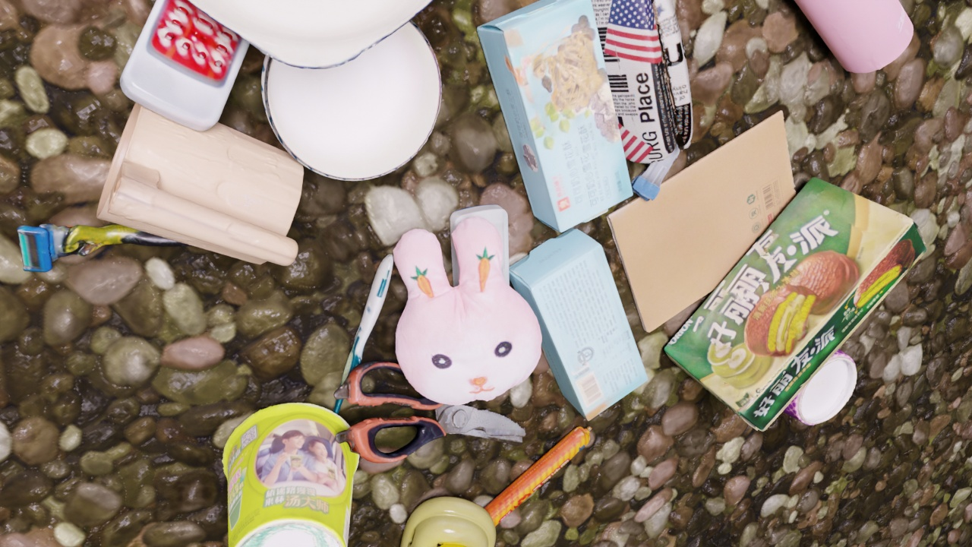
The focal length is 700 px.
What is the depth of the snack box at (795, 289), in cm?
69.2
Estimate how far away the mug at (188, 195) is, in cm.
43.6
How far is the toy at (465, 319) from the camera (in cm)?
56.9
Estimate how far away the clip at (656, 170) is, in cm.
63.2
